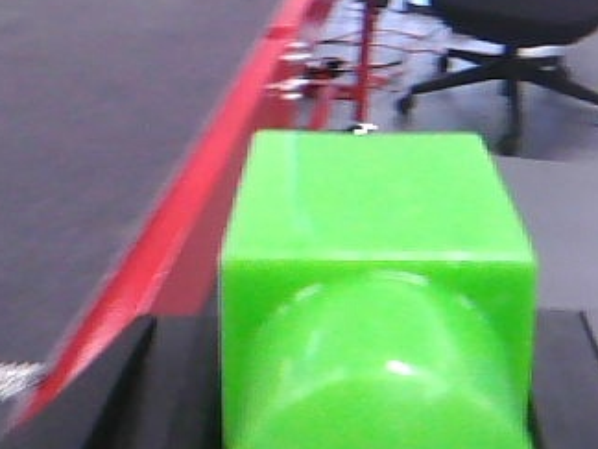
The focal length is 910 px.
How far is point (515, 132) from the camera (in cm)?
234.7
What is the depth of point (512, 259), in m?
0.088
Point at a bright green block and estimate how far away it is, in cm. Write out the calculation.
Pixel: (379, 268)
Edge pixels: (224, 364), (530, 364)
Size in the image = 530 - 224 = 306 px
Actual size ≈ 3.0 cm
Distance from the camera = focal length × actual size / size in the image = 910 × 3.0 / 306 = 8.9 cm
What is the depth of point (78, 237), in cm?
67.7
